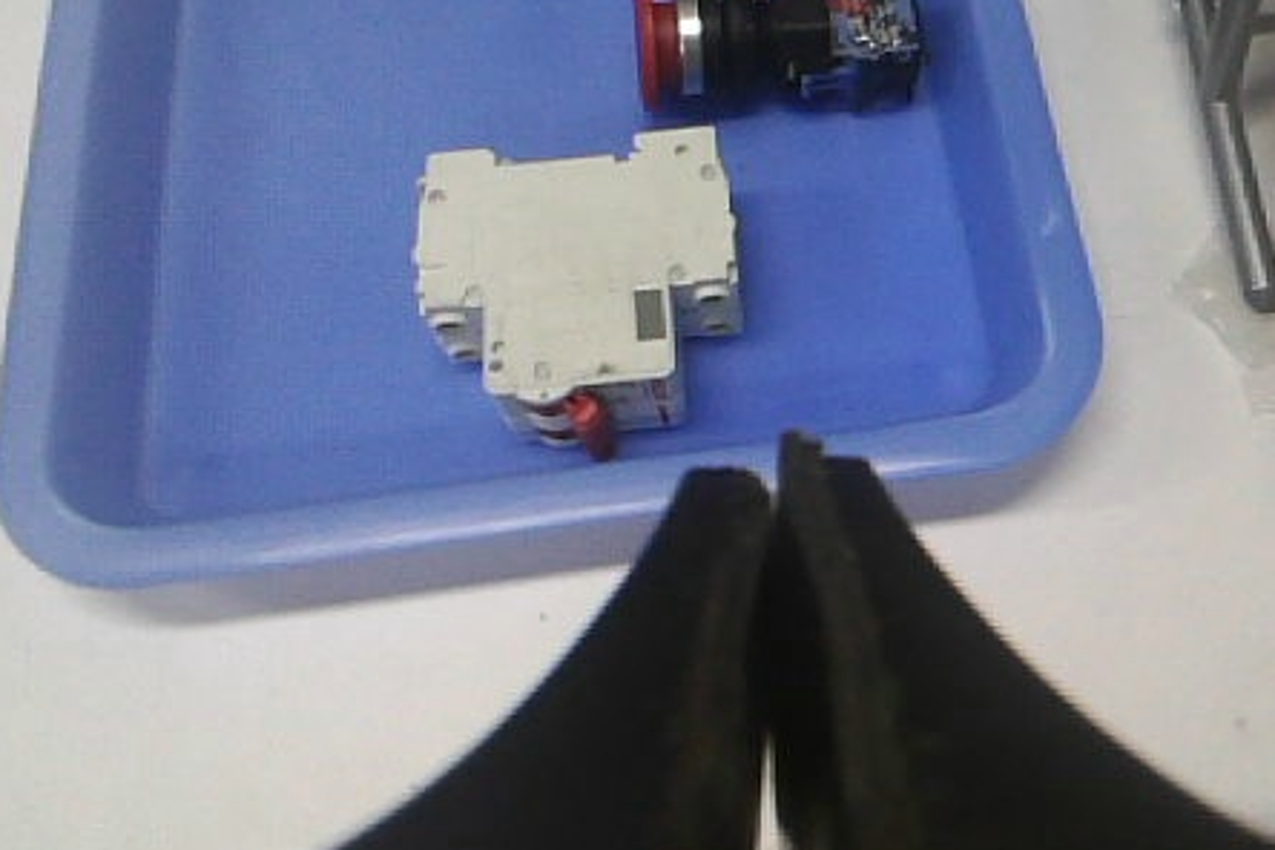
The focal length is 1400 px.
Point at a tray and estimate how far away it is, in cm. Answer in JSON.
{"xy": [231, 397], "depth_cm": 36.3}
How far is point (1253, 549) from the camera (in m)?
0.339
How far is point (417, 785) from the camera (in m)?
0.322
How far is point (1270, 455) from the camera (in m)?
0.351
